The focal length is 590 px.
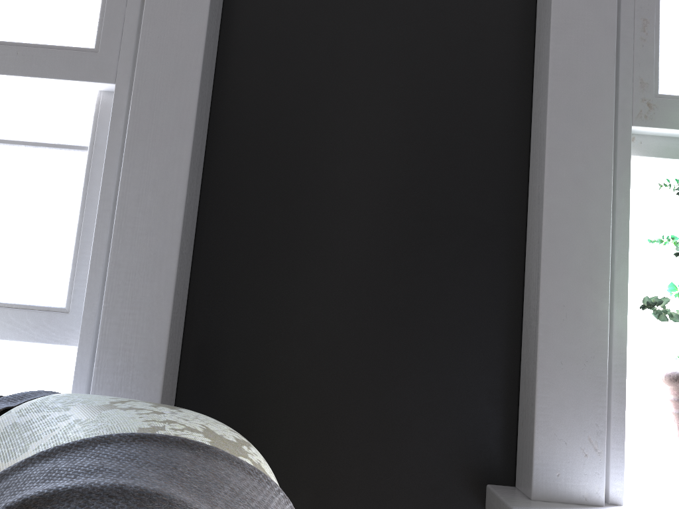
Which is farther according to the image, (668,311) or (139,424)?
(668,311)

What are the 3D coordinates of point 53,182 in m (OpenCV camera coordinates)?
(-0.81, -0.24, 1.66)

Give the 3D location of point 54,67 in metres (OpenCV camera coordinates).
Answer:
(-0.79, -0.55, 1.62)

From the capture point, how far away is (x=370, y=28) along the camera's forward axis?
1.75m

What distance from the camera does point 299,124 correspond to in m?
1.71

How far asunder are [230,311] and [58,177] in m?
0.62

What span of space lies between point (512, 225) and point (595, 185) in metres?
0.24

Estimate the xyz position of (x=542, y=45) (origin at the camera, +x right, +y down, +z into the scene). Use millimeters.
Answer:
(572, -622, 1656)

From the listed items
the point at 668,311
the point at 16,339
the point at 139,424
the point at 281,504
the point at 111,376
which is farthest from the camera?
the point at 16,339

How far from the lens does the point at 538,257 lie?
60.6 inches

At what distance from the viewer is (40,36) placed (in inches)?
65.2

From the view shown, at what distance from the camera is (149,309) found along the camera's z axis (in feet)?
4.91

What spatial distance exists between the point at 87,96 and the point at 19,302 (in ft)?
2.01

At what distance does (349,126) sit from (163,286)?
69 centimetres

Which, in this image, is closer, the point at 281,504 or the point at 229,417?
the point at 281,504

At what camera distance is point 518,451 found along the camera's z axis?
5.14 feet

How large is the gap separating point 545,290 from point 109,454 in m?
1.19

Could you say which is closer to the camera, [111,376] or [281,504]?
[281,504]

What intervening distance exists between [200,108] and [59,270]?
0.59m

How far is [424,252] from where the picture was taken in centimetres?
166

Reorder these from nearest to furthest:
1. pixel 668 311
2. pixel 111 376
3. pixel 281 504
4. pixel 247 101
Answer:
pixel 281 504, pixel 668 311, pixel 111 376, pixel 247 101

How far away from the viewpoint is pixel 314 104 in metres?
1.72

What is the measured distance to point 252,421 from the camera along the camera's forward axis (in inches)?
62.9
